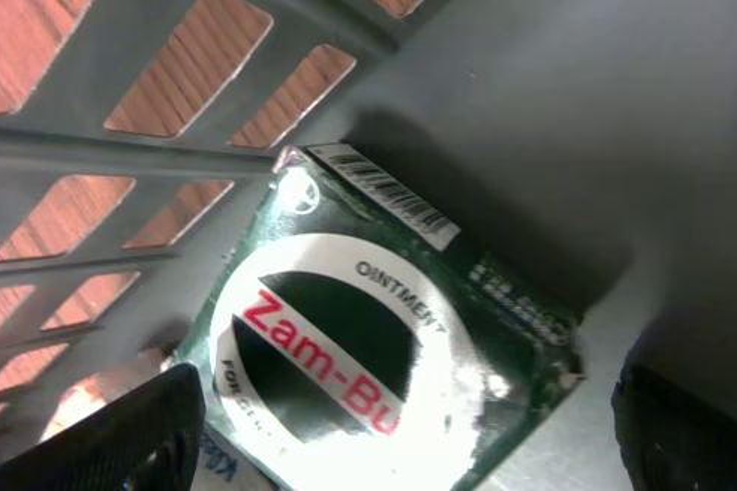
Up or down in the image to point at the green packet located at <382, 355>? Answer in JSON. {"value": "up"}
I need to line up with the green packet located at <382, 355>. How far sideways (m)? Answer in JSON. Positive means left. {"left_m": 0.003}
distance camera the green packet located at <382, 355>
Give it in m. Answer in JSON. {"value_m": 0.087}
